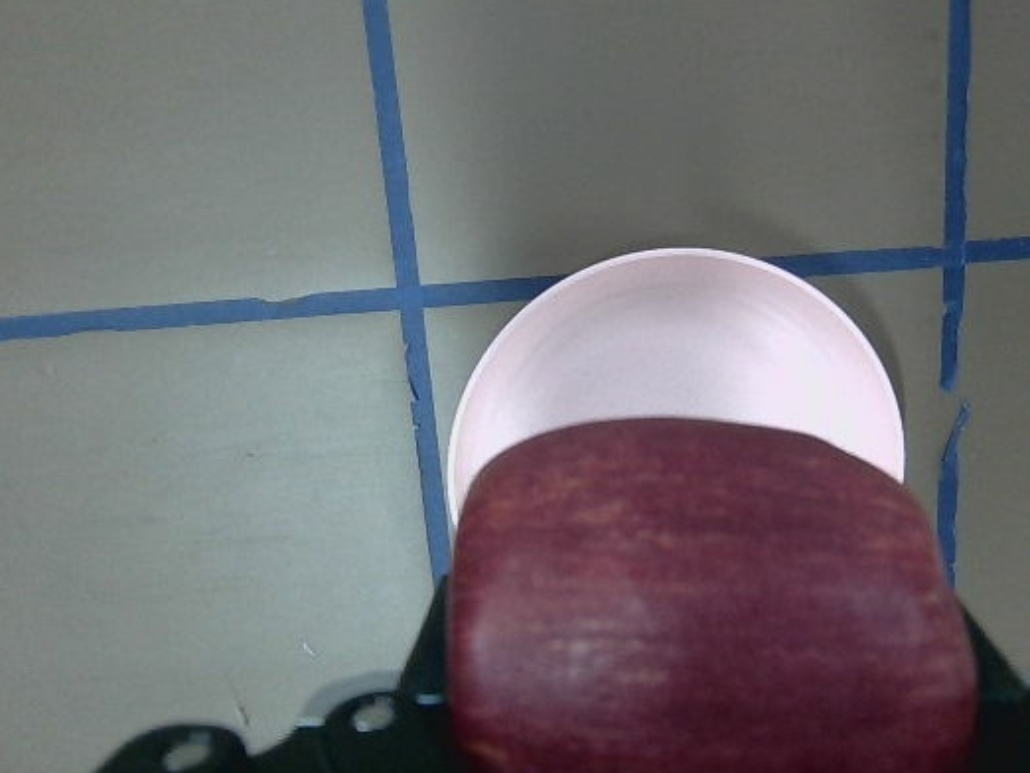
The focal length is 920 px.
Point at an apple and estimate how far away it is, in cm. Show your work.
Pixel: (713, 659)
Endpoints: (448, 644), (967, 644)
Span in pixels = 967 - 448 = 519 px
Actual span ~ 6.9 cm
Depth = focal length * actual span / span in pixels = 920 * 6.9 / 519 = 12.2 cm
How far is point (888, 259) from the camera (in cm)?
40.7
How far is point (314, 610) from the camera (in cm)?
42.9
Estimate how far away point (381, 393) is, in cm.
40.6
